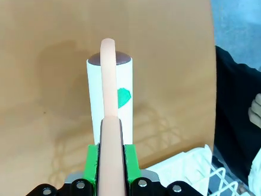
**Question:** distance camera the lint roller @ (110, 91)
**Answer:** ~14.8 cm

**Question:** Who's farther from the camera here, the surface at (226, 100) or the surface at (81, 27)?
**Answer:** the surface at (226, 100)

**Question:** I'm wondering how far the surface at (96, 49) is from the lint roller @ (110, 91).
**Answer:** ~10.5 cm

**Question:** How far are the surface at (49, 176) and the table @ (9, 73) from each other?
**Answer:** ~15.8 cm

**Question:** Estimate how far from the lens the table @ (9, 73) is.
**Answer:** ~20.9 cm

**Question:** how far away is the surface at (96, 49) from the camera in this shot
**Answer:** ~23.6 cm

